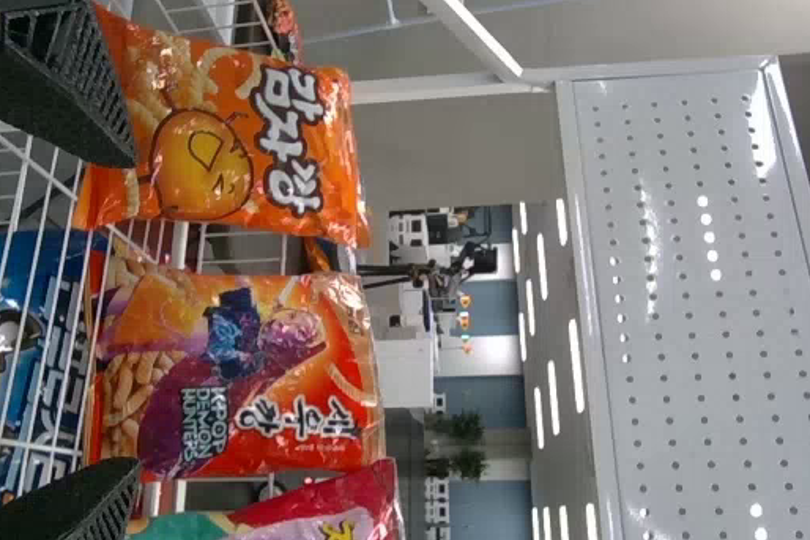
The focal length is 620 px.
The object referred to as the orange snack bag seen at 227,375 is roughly 20.3 cm long.
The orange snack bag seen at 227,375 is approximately 14.2 cm in width.
